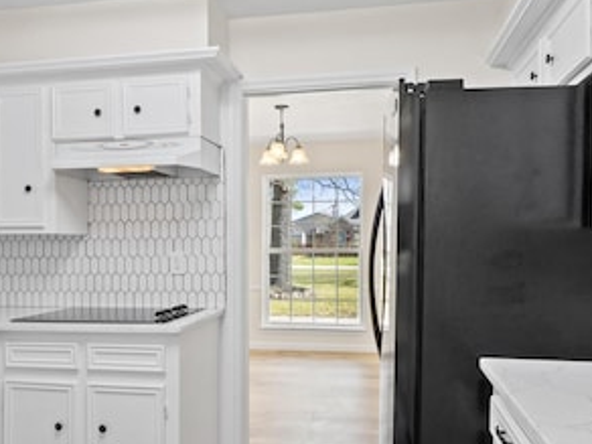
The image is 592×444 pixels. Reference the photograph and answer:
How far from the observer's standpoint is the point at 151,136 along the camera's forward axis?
301 cm

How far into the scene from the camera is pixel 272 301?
23.5ft

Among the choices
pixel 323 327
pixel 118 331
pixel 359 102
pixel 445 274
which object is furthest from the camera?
pixel 323 327

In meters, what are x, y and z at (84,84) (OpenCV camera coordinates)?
(-1.08, -0.70, 3.09)

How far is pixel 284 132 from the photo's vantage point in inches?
251

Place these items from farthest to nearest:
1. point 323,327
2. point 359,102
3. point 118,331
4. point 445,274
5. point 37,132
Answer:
point 323,327 → point 359,102 → point 37,132 → point 118,331 → point 445,274

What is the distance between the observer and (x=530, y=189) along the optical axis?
1906 millimetres

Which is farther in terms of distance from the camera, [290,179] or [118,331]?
[290,179]

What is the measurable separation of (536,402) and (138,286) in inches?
97.6

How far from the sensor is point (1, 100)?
3.17 metres

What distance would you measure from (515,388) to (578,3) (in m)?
1.33

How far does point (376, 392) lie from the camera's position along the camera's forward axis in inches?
208

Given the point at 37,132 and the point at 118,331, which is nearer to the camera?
the point at 118,331

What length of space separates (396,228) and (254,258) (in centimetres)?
502

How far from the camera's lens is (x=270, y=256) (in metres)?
7.17

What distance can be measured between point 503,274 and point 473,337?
0.71ft

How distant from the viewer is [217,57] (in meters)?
3.00

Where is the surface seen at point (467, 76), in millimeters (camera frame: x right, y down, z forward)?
(908, -774, 3294)

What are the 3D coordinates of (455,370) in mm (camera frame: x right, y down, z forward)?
(499, 469, 1912)

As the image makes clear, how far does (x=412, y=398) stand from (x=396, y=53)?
2018 mm

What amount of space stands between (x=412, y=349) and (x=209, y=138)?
1.69 metres

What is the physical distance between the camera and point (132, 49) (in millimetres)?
3180

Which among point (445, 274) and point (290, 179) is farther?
point (290, 179)
